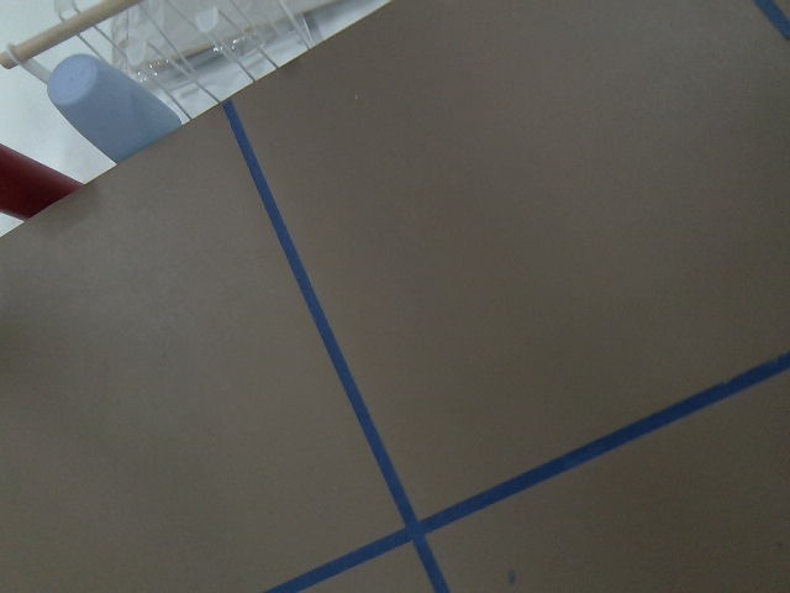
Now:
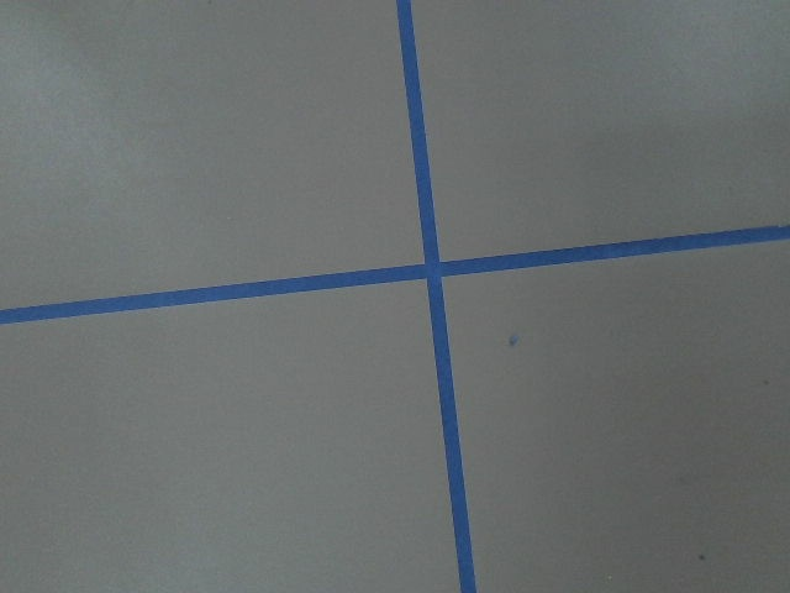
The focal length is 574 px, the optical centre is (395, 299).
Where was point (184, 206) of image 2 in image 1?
[191, 538]
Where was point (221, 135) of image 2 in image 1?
[203, 464]
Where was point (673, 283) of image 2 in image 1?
[642, 473]
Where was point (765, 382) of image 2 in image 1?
[778, 546]
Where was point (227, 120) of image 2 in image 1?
[204, 449]
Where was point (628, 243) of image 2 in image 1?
[584, 448]
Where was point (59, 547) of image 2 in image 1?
out of view
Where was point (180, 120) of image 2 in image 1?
[168, 462]
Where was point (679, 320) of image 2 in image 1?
[663, 509]
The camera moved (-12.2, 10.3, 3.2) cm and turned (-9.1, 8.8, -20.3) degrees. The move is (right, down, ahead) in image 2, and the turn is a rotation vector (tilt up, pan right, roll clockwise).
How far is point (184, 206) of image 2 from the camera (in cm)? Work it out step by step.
Same point in image 1: (191, 538)
Lens distortion: small
Without the rotation = (191, 538) rotated by (9.1, -8.8, 20.3) degrees = (39, 350)
Parallax in x = 39 - 184 = -145 px
Pixels from centre = 39 - 395 = -356 px
Depth = (focal length * move right - pixels from centre * move ahead) / parallax = (574 * (-12.2) - (-356) * 3.2) / (-145) = (-7002.8 - (-1139.2)) / (-145) = -5863.6 / (-145) = 40.4 cm
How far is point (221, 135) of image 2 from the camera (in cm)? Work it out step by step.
Same point in image 1: (203, 464)
Lens distortion: small
Without the rotation = (203, 464) rotated by (9.1, -8.8, 20.3) degrees = (74, 283)
Parallax in y = 283 - 135 = 148 px
Pixels from centre = 283 - 299 = -16 px
Depth = (focal length * move down - pixels from centre * move ahead) / parallax = (574 * 10.3 - (-16) * 3.2) / 148 = (5912.2 - (-51.2)) / 148 = 5963.4 / 148 = 40.3 cm
